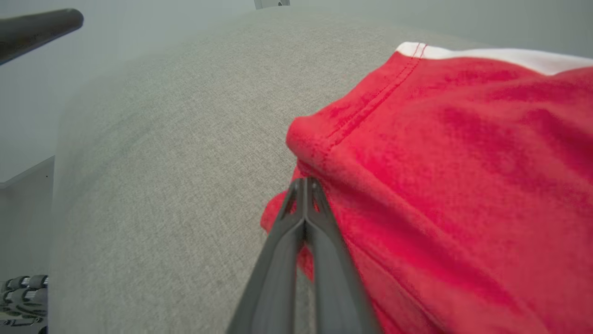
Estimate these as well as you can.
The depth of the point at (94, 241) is 15 centimeters.
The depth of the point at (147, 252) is 14 centimeters.
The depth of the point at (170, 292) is 12 centimeters.
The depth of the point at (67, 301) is 13 centimeters.
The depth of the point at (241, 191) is 15 centimeters.
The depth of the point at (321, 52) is 27 centimeters.
